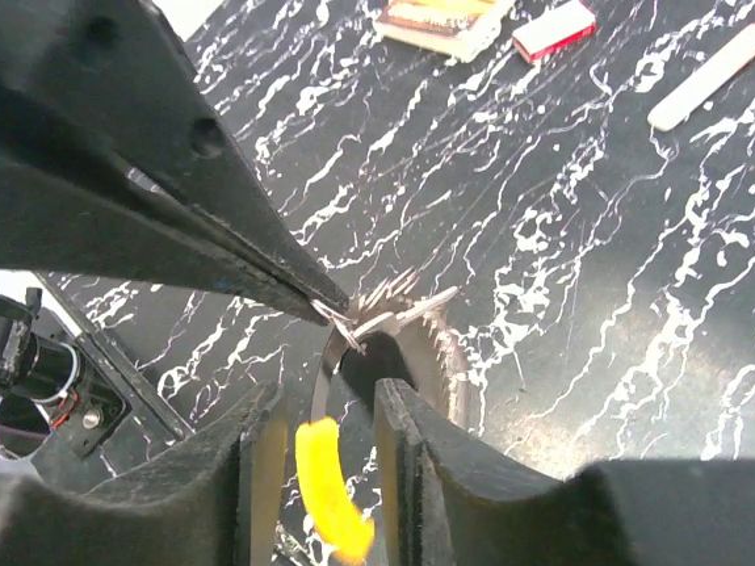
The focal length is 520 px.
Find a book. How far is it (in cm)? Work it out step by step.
Pixel: (451, 26)
Opposite edges: (377, 30), (499, 30)
Apparent span = 499 - 377 = 122 px
Real span ~ 13.8 cm
Depth = focal length * real span / apparent span = 520 * 13.8 / 122 = 58.8 cm
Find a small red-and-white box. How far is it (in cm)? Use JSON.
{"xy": [565, 25], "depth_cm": 50.9}
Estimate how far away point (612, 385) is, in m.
0.38
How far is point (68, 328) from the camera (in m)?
0.58
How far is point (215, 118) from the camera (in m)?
0.10
